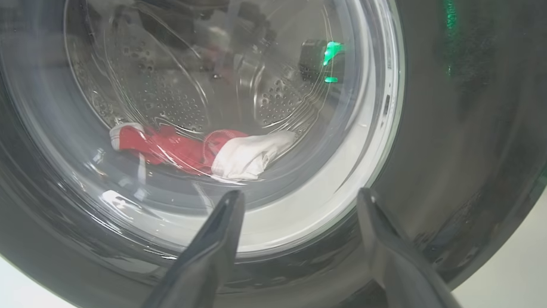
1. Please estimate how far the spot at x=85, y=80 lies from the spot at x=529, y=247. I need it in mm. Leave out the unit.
1195
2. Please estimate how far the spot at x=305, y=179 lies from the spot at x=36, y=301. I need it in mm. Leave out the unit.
347
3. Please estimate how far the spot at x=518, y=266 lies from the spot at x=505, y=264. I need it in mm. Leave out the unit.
35
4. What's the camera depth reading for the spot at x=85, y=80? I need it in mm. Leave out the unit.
316
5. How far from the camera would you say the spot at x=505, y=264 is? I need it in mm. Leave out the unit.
762
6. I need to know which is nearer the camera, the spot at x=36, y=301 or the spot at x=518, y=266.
spot at x=36, y=301
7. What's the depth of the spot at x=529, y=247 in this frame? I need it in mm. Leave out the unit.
836
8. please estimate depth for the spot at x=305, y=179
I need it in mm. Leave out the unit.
339
